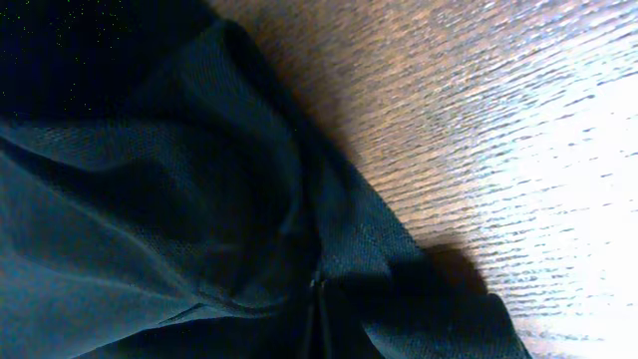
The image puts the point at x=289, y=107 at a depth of 8.5 cm.
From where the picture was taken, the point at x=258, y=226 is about 10.2 cm away.
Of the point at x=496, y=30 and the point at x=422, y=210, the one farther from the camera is the point at x=422, y=210.
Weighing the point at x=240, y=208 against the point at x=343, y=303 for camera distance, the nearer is the point at x=343, y=303.
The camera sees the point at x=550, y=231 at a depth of 8.4 cm.
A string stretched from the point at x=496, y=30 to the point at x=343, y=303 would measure 6.8 cm.
